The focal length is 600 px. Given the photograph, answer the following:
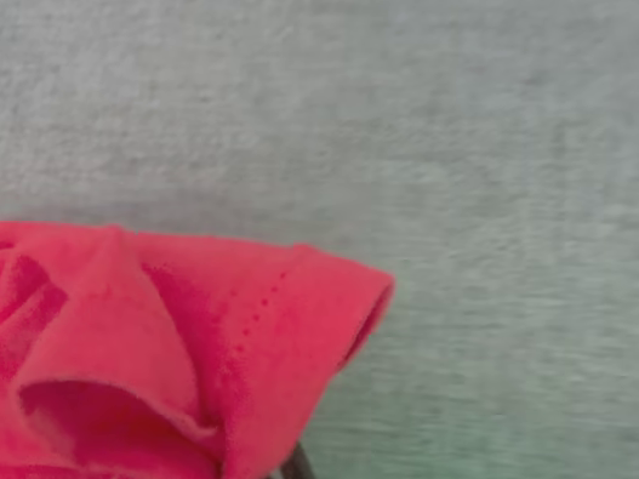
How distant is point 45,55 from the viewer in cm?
13.2

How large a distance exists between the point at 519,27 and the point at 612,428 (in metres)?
0.08

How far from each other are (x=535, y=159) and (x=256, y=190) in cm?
5.4

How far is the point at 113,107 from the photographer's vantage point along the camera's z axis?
129mm

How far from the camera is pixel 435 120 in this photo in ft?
0.42

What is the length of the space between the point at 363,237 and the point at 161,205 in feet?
0.14

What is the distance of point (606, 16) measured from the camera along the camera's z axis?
5.26 inches

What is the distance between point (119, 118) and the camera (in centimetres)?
12.8

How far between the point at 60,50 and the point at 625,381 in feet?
0.44

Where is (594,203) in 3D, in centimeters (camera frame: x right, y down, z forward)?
(5.1, -0.6, 12.5)

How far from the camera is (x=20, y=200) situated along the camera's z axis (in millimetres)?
124

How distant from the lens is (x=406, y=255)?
12.2 cm

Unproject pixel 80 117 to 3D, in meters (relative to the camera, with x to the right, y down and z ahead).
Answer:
(-0.052, -0.027, 0.129)

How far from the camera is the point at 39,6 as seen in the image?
0.443ft
